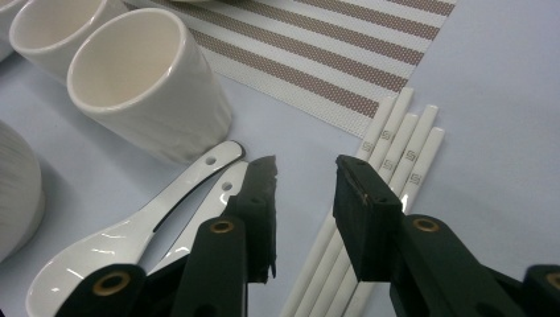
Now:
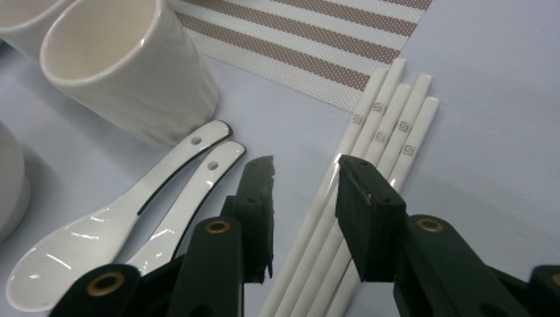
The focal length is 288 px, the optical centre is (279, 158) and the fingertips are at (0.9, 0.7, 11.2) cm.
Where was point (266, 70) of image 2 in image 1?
[277, 92]
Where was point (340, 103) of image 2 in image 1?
[349, 128]
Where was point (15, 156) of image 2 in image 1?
[31, 167]
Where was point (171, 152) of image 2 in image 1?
[186, 171]
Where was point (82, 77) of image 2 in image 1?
[109, 105]
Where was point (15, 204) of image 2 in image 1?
[34, 216]
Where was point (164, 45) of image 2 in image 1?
[187, 74]
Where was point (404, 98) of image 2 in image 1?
[411, 127]
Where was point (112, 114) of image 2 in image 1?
[133, 136]
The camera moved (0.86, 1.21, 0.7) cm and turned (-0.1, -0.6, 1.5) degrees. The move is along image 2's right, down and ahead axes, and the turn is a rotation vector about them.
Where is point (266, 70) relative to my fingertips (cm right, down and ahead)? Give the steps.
In image 1: (277, 92)
Lens distortion: small
With the camera's turn undone = (277, 92) rotated by (0.1, 0.6, -1.5) degrees = (278, 92)
Parallax in y = 92 - 70 = 22 px
Pixels from centre = 92 - 158 = -66 px
Depth = (focal length * move down - pixels from centre * move ahead) / parallax = (288 * 1.21 - (-66) * 0.7) / 22 = (348.48 - (-46.2)) / 22 = 394.68 / 22 = 17.9 cm
Right of the camera = (x - centre x) * depth / focal length = (266 - 279) * 17.9 / 288 = -0.8 cm
Down from the camera = (y - centre y) * depth / focal length = (70 - 158) * 17.9 / 288 = -5.5 cm
From the fingertips = (right, down, depth) - fingertips = (-0.8, -5.5, 17.9) - (0.9, 0.7, 11.2) = (-1.7, -6.2, 6.7) cm
Would the fingertips close on that exact spot? no
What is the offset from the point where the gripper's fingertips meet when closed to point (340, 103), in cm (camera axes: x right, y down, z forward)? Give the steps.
In image 1: (349, 128)
Lens distortion: small
With the camera's turn undone = (349, 128) rotated by (0.1, 0.6, -1.5) degrees = (351, 126)
Parallax in y = 126 - 103 = 23 px
Pixels from centre = 126 - 158 = -32 px
Depth = (focal length * move down - pixels from centre * move ahead) / parallax = (288 * 1.21 - (-32) * 0.7) / 23 = (348.48 - (-22.4)) / 23 = 370.88 / 23 = 16.1 cm
Right of the camera = (x - centre x) * depth / focal length = (340 - 279) * 16.1 / 288 = 3.4 cm
Down from the camera = (y - centre y) * depth / focal length = (103 - 158) * 16.1 / 288 = -3.1 cm
From the fingertips = (right, down, depth) - fingertips = (3.4, -3.1, 16.1) - (0.9, 0.7, 11.2) = (2.5, -3.8, 4.9) cm
Would the fingertips close on that exact spot? no
